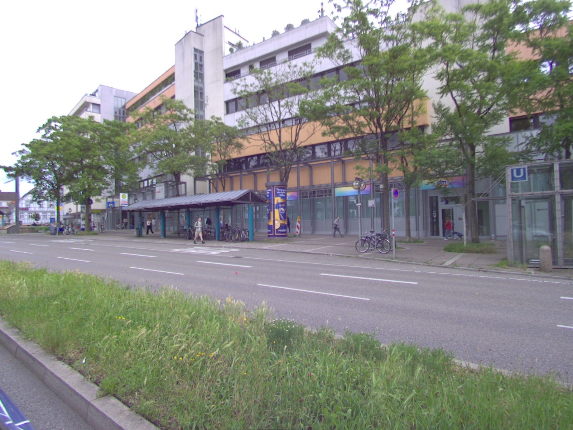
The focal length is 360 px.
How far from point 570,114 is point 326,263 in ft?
40.2

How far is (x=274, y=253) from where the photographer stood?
19.7m

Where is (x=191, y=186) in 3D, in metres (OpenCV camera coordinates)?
(-11.66, -3.36, 43.70)

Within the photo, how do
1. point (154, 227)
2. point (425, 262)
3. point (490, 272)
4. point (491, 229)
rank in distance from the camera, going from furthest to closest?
point (154, 227), point (491, 229), point (425, 262), point (490, 272)

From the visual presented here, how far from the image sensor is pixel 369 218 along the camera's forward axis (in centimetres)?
3068

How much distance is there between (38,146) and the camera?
40.2 metres

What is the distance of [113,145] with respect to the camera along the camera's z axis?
4048 centimetres

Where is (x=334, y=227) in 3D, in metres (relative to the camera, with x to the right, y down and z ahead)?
(3.79, 0.95, 28.34)

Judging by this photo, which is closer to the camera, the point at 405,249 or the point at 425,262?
the point at 425,262

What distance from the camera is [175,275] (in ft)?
34.6

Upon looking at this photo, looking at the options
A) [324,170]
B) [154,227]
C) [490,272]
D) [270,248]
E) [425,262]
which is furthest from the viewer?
[154,227]

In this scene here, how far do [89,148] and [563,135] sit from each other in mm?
40786

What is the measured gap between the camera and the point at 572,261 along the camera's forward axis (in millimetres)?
13798

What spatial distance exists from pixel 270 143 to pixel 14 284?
2468 cm

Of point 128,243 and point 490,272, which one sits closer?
point 490,272

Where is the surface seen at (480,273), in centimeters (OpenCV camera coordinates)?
(638, 188, 1195)

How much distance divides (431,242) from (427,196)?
5502 mm

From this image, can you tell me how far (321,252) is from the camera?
61.9 ft

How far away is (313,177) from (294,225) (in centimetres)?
493

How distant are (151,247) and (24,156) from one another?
1024 inches

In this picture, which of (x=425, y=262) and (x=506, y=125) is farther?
(x=506, y=125)

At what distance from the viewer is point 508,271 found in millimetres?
11968

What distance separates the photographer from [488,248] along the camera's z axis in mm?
17207
